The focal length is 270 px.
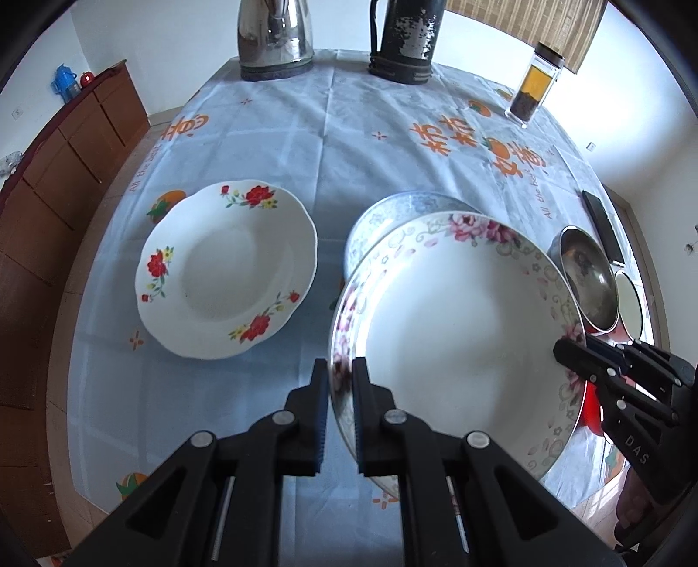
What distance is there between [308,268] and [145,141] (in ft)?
7.826

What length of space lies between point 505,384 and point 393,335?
0.291ft

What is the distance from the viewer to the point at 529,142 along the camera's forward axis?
0.368m

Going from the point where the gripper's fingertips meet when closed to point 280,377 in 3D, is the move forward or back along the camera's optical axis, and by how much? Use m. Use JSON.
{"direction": "forward", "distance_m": 0.077}

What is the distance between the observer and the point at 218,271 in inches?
9.13

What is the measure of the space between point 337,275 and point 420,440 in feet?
0.614

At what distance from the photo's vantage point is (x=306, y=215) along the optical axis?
0.741 feet

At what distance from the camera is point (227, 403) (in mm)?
196

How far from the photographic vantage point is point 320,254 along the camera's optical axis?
247mm

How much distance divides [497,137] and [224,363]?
1.753ft

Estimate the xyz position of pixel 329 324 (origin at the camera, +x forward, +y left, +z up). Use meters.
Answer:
(0.225, 0.010, -0.023)

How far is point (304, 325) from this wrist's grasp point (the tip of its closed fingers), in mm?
98

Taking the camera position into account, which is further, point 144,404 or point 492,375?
point 144,404

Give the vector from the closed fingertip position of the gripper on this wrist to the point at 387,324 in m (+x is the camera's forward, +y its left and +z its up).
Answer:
(0.017, -0.026, 0.020)

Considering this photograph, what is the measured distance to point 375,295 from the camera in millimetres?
144

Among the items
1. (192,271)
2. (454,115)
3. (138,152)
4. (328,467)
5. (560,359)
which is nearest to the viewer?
(560,359)

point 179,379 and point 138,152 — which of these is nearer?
point 179,379

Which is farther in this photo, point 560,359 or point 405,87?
point 405,87

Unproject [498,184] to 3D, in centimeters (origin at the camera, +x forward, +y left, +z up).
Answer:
(30.4, -22.1, 16.0)

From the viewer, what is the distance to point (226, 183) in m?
0.237

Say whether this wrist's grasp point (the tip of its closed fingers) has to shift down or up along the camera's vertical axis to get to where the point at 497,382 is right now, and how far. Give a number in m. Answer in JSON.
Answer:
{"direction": "down", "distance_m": 0.021}

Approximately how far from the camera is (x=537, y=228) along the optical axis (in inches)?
11.18

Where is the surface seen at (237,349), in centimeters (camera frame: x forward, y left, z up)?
(18.3, 7.7, -3.8)

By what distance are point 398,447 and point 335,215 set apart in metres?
0.235

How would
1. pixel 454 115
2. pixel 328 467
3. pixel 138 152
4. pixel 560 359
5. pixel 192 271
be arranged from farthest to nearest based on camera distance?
pixel 138 152 → pixel 454 115 → pixel 192 271 → pixel 328 467 → pixel 560 359

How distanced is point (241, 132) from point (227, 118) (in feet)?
0.202

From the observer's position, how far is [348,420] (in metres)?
0.114
